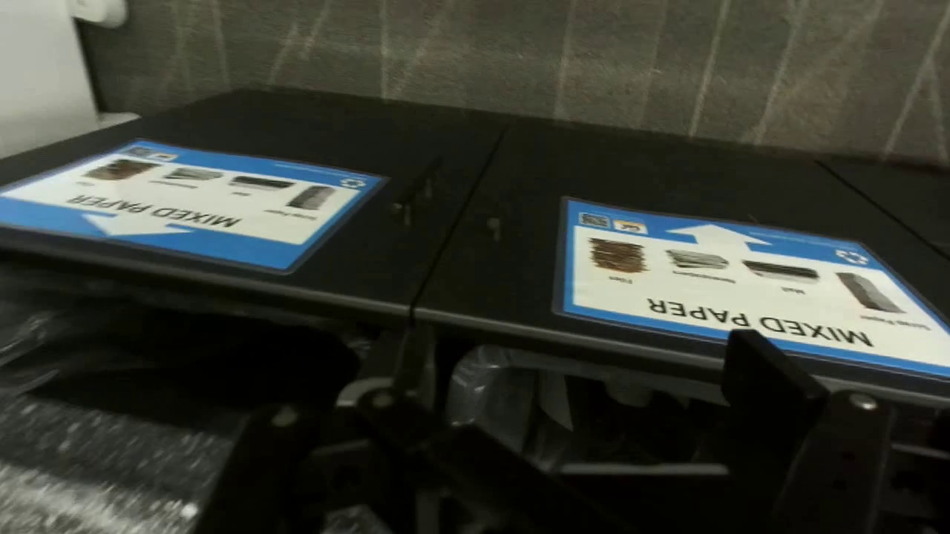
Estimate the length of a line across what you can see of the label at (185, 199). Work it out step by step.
Physical size ~ 27.8 cm
Edge pixels: (37, 177), (336, 223)
Apparent size = sqrt((336 - 37)**2 + (223 - 177)**2) = 303 px
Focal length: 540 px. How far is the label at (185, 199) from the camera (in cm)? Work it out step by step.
Distance from the camera = focal length * physical size / apparent size = 540 * 27.8 / 303 = 49.5 cm
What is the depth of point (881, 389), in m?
0.325
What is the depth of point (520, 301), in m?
0.377
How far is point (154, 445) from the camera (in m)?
0.224
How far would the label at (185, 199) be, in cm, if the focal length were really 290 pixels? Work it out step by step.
Distance from the camera = focal length * physical size / apparent size = 290 * 27.8 / 303 = 26.6 cm
